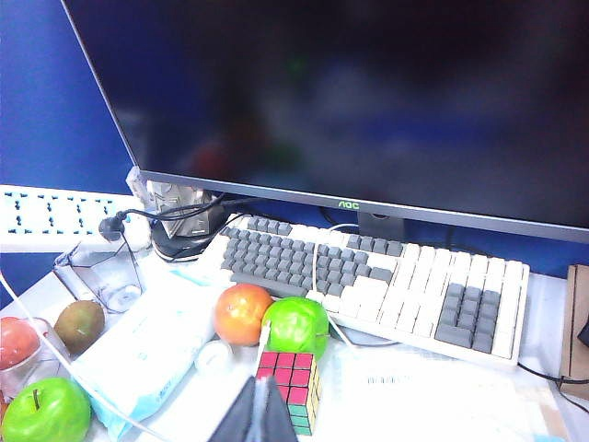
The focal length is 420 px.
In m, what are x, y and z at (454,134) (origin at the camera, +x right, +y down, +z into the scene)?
(0.131, -0.072, 0.356)

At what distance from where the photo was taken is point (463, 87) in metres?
0.330

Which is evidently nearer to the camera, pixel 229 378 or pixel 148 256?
pixel 229 378

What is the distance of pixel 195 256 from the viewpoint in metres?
0.688

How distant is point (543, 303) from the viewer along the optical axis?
1.715 ft

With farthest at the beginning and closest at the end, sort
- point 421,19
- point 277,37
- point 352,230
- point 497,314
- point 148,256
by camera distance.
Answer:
1. point 148,256
2. point 352,230
3. point 497,314
4. point 277,37
5. point 421,19

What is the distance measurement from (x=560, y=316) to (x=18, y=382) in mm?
652

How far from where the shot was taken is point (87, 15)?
441 millimetres

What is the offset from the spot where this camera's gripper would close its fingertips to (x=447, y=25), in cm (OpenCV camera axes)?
(11.7, -18.0, 21.3)

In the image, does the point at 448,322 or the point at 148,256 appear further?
the point at 148,256

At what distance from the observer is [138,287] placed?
65.0 centimetres

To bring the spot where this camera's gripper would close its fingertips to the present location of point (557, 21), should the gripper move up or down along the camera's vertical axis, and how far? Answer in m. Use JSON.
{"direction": "up", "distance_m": 0.170}

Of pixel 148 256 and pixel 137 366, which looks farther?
pixel 148 256

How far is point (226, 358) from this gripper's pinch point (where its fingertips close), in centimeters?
43.7

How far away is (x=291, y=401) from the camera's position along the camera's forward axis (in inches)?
15.86

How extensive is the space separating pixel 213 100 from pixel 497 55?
27.2 centimetres

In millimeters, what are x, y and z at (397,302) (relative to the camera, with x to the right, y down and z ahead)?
(118, 100, 508)

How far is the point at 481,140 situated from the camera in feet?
1.147

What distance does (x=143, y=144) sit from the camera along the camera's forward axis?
0.545 m

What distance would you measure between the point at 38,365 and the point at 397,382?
0.427 meters

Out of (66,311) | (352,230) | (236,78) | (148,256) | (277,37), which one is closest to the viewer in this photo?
(277,37)

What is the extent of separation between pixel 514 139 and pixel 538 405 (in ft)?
0.876

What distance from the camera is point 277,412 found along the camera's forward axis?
0.082 m

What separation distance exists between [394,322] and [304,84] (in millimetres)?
286

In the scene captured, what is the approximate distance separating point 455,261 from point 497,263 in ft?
0.156

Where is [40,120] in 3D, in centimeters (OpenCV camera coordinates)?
(-41.2, -15.8, 66.6)

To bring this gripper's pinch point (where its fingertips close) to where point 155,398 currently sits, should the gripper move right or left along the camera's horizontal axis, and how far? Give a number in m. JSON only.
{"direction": "left", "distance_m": 0.147}
